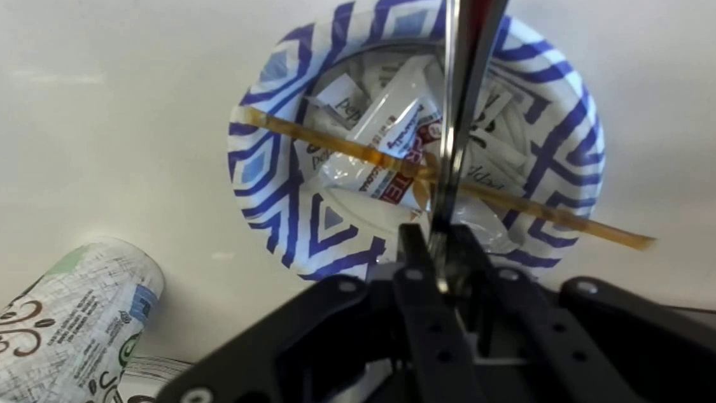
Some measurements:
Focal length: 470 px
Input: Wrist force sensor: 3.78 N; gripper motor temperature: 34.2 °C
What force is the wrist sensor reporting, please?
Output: 3.78 N
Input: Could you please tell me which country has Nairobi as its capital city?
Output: Kenya
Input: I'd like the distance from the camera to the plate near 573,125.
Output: 16.5 cm.
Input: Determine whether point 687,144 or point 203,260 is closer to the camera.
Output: Point 687,144.
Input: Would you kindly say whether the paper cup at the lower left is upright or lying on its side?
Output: The paper cup appears to be lying on its side.
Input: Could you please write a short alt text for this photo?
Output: A robot gripper reaches over a blue-and-white patterned bowl holding small packets, with a paper cup nearby on a white surface.
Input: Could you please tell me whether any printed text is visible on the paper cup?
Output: Yes, there is printed text on the side of the cup.
